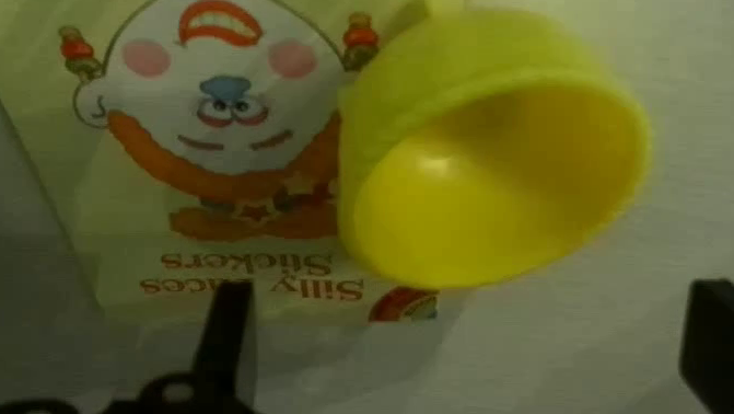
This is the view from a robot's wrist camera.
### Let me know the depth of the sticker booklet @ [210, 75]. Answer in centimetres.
17.0 cm

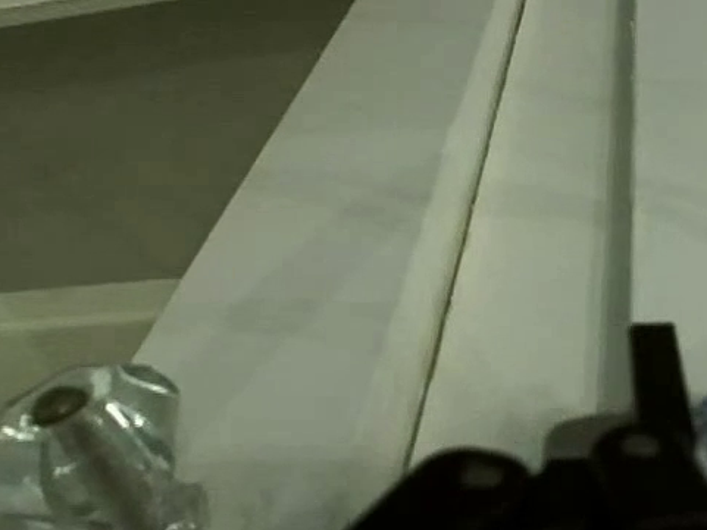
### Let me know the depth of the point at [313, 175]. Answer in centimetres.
29.4 cm

